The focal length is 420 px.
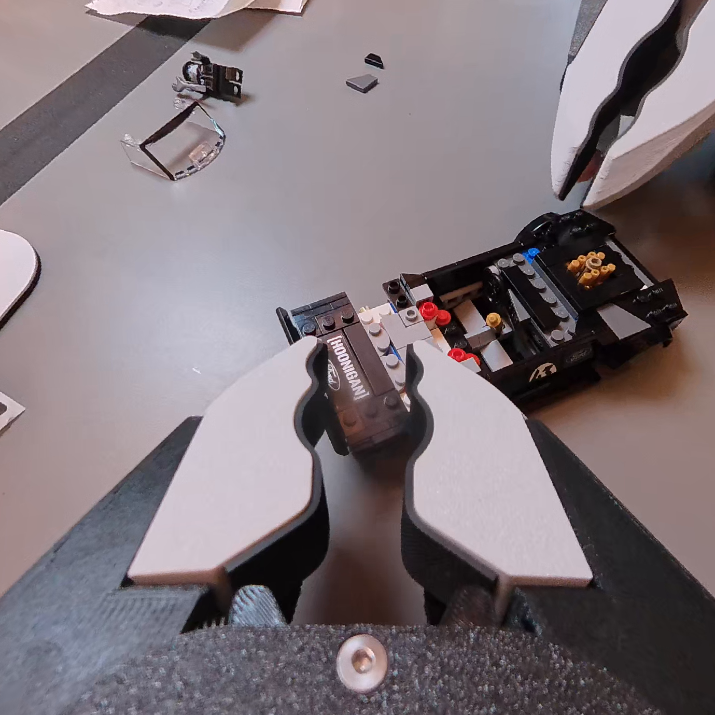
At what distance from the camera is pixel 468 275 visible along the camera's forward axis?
18.4 centimetres

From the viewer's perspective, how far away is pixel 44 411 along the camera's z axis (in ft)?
0.58

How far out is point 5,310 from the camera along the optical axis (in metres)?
0.20

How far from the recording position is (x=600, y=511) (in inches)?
2.78

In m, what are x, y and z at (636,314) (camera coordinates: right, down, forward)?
(0.113, -0.017, 0.167)

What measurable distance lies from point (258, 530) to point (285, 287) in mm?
156

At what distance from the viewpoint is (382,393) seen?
5.95 inches

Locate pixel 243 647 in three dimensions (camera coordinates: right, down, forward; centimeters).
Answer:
(-1.4, 3.5, 4.9)

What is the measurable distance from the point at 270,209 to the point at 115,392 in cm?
12.3

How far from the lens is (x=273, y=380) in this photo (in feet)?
0.34

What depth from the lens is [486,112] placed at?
0.911 feet

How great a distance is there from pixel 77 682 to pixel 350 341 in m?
0.12

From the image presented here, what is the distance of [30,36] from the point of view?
32.6 centimetres

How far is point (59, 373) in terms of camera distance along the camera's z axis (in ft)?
0.61

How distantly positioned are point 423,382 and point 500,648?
6.4 cm

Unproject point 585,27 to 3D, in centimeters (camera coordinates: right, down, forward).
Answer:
(10.0, -14.4, 18.7)

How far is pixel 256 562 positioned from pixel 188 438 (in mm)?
34

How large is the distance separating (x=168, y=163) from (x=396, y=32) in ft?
0.67
